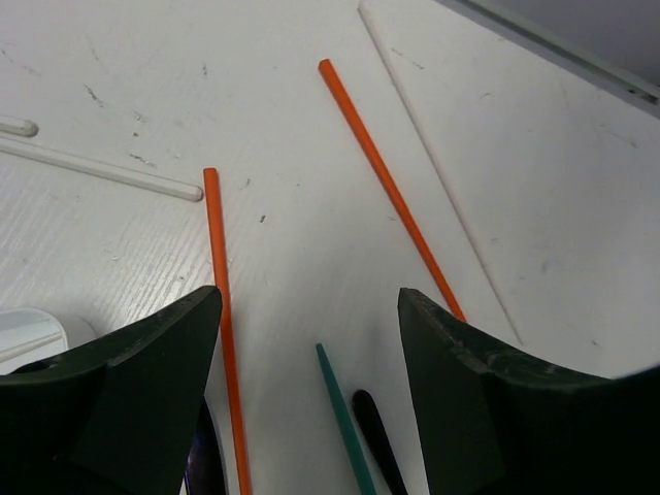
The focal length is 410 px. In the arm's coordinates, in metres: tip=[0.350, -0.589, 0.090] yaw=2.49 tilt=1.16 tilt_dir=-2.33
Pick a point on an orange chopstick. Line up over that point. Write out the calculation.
Orange chopstick: at (326, 69)
Spot straight below the gripper: (284, 314)
Offset right in the picture ≈ 0.019 m
Offset up in the picture ≈ 0.143 m
Picture right, in the arm's axes = (cos(yaw), sin(yaw)) = (cos(2.49), sin(2.49)) = (-0.795, 0.606)
Picture up, in the arm's axes = (-sin(yaw), cos(yaw)) = (-0.606, -0.795)
Move = offset right × picture right + offset up × picture up = 0.019 × (-0.795, 0.606) + 0.143 × (-0.606, -0.795) = (-0.102, -0.102) m
Goal = tip + move = (0.350, -0.589) + (-0.102, -0.102) = (0.248, -0.691) m
Length of the move = √((-0.102)² + (-0.102)²) = 0.144 m
Lined up already (within 0.02 m)? 0.144 ≥ 0.02, so no
